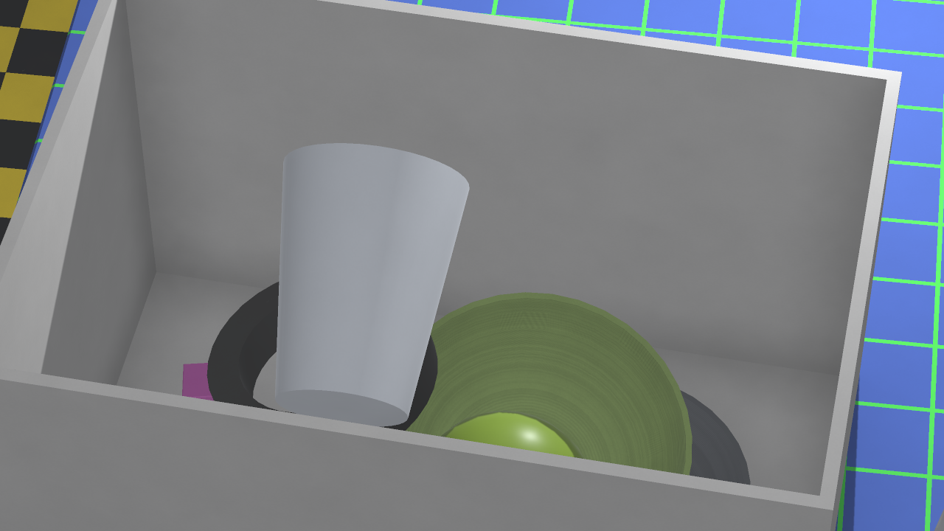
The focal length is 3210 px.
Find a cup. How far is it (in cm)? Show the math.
Location: (361, 277)
Edges: (279, 270), (440, 296)
Span in the image = √((440 - 279)² + (296 - 270)²) = 163 px
True span ≈ 7.4 cm
Depth = focal length · true span / span in the image = 3210 · 7.4 / 163 = 145.7 cm
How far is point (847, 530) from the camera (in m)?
1.59
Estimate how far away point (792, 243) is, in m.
1.59
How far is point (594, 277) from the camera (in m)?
1.63
